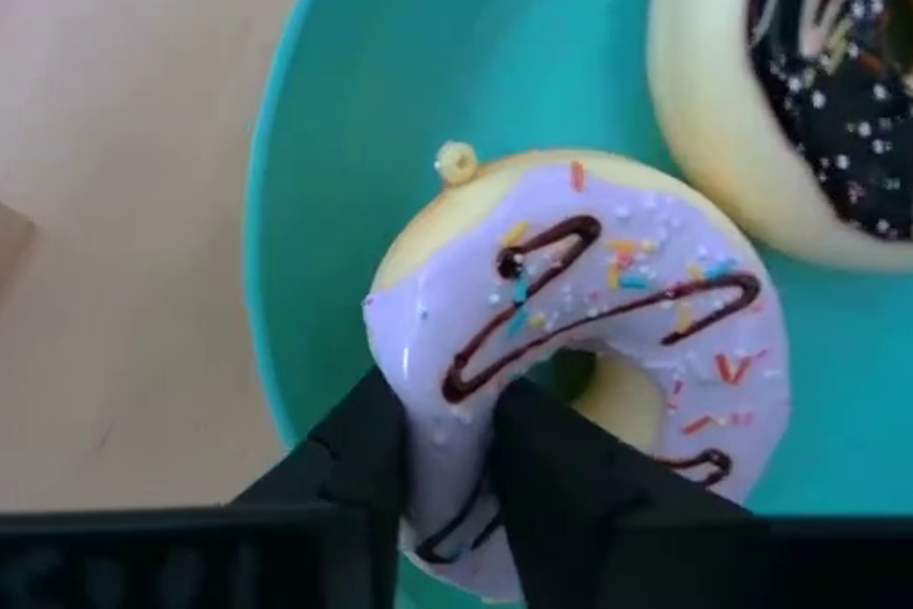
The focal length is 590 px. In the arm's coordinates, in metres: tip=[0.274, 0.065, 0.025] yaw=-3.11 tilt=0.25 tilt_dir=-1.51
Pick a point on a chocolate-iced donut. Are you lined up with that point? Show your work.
Chocolate-iced donut: pixel (828, 105)
Where the gripper would land: (453, 392)
Error right in the picture ≈ 0.060 m
Error up in the picture ≈ 0.050 m
Picture right, in the arm's axes = (cos(yaw), sin(yaw)) = (cos(-3.11), sin(-3.11)) = (-1.000, -0.032)
Picture up, in the arm's axes = (-sin(yaw), cos(yaw)) = (0.032, -1.000)
Move = error right * picture right + error up * picture up = 0.060 * (-1.000, -0.032) + 0.050 * (0.032, -1.000) = (-0.058, -0.052) m
New position = tip + move = (0.274, 0.065) + (-0.058, -0.052) = (0.216, 0.013) m
Length of the move = sqrt((-0.058)^2 + (-0.052)^2) = 0.078 m
Lined up (within 0.02 m)? 0.078 >= 0.02, so no
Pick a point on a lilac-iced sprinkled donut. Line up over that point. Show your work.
Lilac-iced sprinkled donut: pixel (610, 302)
Where the gripper would land: (453, 392)
Error right in the picture ≈ 0.022 m
Error up in the picture ≈ 0.019 m
Picture right, in the arm's axes = (cos(yaw), sin(yaw)) = (cos(-3.11), sin(-3.11)) = (-1.000, -0.032)
Picture up, in the arm's axes = (-sin(yaw), cos(yaw)) = (0.032, -1.000)
Move = error right * picture right + error up * picture up = 0.022 * (-1.000, -0.032) + 0.019 * (0.032, -1.000) = (-0.021, -0.020) m
New position = tip + move = (0.274, 0.065) + (-0.021, -0.020) = (0.253, 0.045) m
Length of the move = sqrt((-0.021)^2 + (-0.020)^2) = 0.029 m
Lined up to begin with (within 0.02 m)? 0.029 >= 0.02, so no
